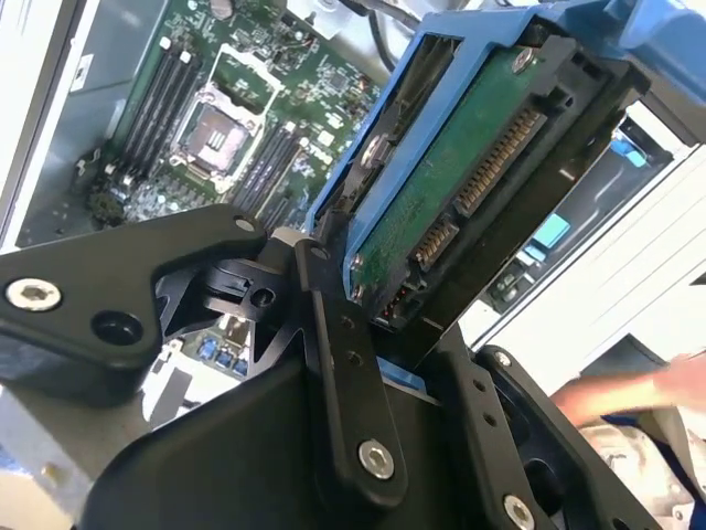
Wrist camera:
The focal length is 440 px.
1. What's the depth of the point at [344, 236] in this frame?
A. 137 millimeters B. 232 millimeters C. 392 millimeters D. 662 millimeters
A
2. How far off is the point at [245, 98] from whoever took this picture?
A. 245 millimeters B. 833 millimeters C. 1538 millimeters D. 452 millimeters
D
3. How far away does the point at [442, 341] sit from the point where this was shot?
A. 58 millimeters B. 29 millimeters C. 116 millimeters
C
